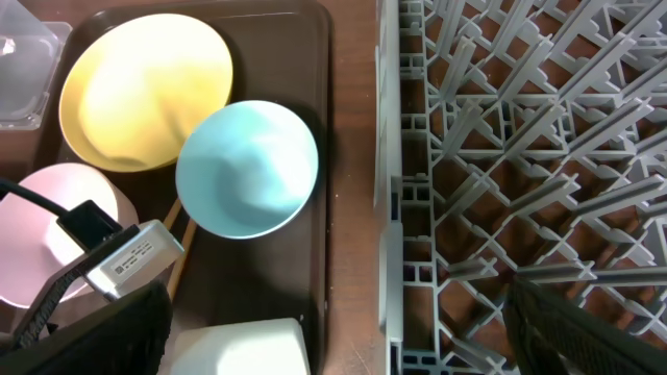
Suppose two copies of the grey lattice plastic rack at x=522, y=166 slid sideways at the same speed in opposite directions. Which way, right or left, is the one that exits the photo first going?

right

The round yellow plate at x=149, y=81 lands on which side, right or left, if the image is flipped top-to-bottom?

left

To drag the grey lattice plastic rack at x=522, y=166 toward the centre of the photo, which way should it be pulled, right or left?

left

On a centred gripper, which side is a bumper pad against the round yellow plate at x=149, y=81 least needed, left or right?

right

